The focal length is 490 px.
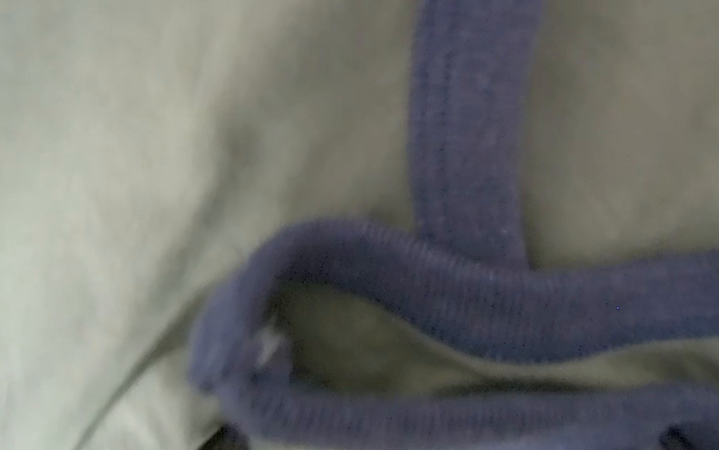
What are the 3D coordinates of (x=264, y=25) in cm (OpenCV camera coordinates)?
(-1.5, -3.1, 8.2)

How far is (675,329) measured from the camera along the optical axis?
3.01 inches

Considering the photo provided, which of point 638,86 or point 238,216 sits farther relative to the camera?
point 238,216

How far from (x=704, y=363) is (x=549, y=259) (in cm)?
3.2

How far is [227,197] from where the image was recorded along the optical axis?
0.094 m

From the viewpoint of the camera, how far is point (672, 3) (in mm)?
65

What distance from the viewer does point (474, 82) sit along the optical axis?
77mm

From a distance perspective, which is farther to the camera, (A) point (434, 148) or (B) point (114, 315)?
(B) point (114, 315)

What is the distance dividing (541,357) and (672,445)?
0.027 m

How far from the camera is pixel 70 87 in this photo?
9.4 cm

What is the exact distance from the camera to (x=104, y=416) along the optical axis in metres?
0.113

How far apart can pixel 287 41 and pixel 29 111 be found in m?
0.049

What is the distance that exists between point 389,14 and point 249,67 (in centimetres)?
2.5

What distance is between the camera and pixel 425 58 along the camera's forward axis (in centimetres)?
7.8

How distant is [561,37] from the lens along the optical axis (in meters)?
0.072

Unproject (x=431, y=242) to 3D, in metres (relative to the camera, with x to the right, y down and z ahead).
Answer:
(0.013, 0.003, 0.087)

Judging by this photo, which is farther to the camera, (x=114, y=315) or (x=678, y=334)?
(x=114, y=315)

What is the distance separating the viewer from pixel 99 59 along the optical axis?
0.091m

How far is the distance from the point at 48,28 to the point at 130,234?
0.035 meters

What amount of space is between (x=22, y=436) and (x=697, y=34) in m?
0.146

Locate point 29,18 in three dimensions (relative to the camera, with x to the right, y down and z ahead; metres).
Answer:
(-0.054, -0.033, 0.092)
